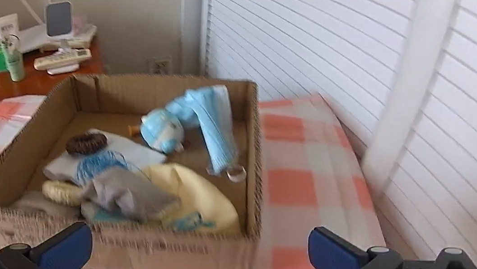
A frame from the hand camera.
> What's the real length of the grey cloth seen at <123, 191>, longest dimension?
79 mm
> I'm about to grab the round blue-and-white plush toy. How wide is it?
51 mm
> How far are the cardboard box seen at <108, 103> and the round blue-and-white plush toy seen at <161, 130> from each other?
126 mm
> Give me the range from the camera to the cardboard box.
460 mm
